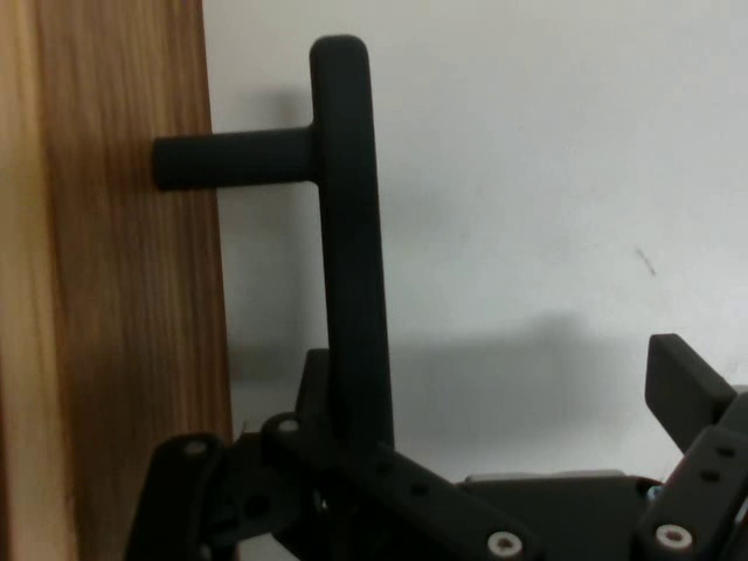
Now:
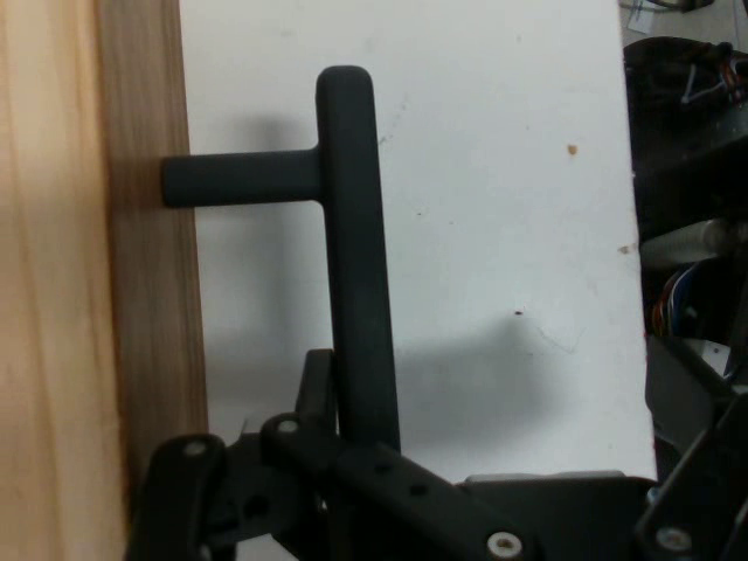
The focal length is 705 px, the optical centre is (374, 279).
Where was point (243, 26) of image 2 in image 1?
out of view
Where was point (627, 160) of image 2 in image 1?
out of view
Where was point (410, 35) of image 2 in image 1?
out of view
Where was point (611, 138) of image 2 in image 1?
out of view
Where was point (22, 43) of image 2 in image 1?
out of view
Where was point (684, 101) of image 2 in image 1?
out of view
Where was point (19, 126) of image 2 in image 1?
out of view
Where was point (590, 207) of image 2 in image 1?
out of view
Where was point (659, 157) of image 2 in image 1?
out of view
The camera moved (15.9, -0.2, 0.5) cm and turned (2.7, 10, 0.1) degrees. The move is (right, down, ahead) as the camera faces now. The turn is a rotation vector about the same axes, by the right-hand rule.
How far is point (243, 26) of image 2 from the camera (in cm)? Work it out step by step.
Match in image 1: out of view, so can't triangulate
Depth by eye ~ 24.3 cm
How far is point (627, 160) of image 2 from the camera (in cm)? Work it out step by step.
Match in image 1: out of view, so can't triangulate
Depth by eye ~ 25.2 cm
